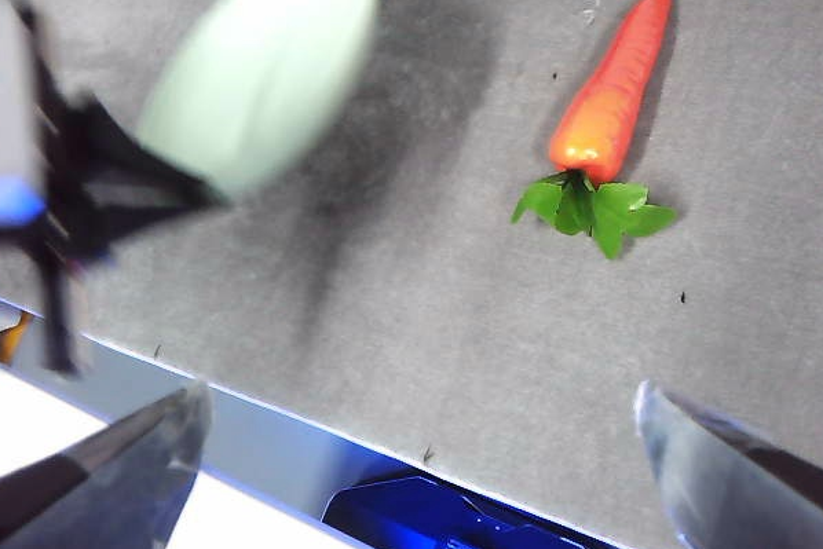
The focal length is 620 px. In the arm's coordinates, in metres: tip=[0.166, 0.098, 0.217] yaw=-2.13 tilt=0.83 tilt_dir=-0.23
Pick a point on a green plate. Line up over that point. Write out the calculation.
Green plate: pixel (260, 68)
Spot straight below the gripper: (563, 486)
Error right in the image ≈ -0.153 m
Error up in the image ≈ 0.241 m
Image right, in the arm's axes = (cos(yaw), sin(yaw)) = (cos(-2.13), sin(-2.13)) = (-0.531, -0.848)
Image up, in the arm's axes = (-sin(yaw), cos(yaw)) = (0.848, -0.531)
Move = error right × image right + error up × image up = -0.153 × (-0.531, -0.848) + 0.241 × (0.848, -0.531) = (0.286, 0.002) m
Goal = tip + move = (0.166, 0.098) + (0.286, 0.002) = (0.452, 0.100) m
Length of the move = √(0.286² + 0.002²) = 0.286 m
Lined up before moving (within 0.02 m)? 0.286 ≥ 0.02, so no
